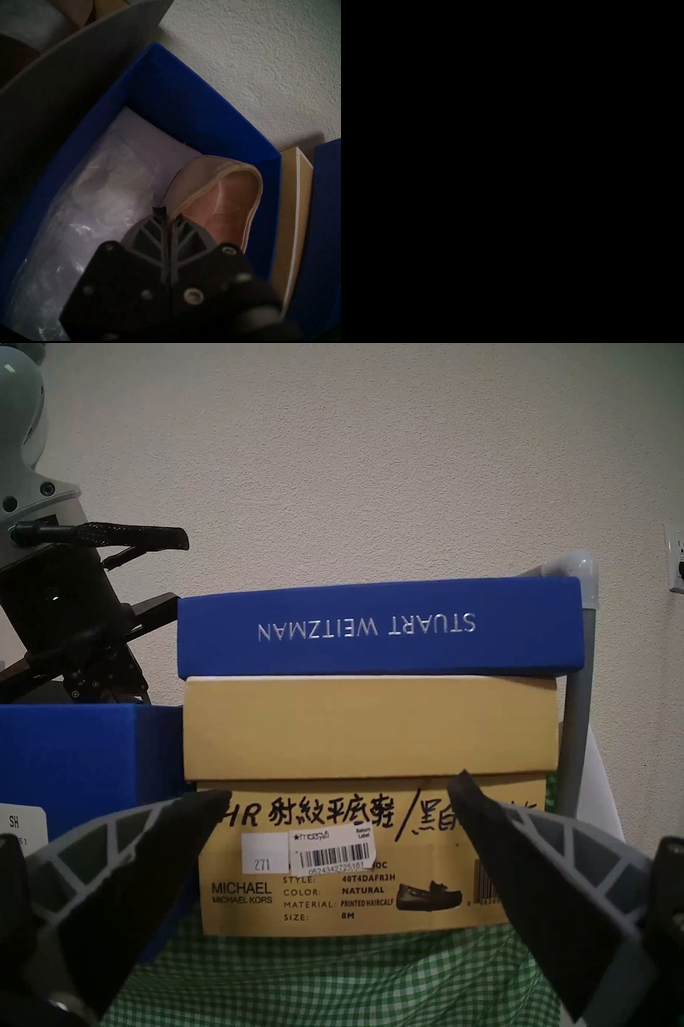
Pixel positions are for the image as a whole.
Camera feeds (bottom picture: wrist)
| the tan box at x=370, y=730 longest visible dimension | 16.8cm |
| estimated width of the tan box at x=370, y=730 | 4.4cm |
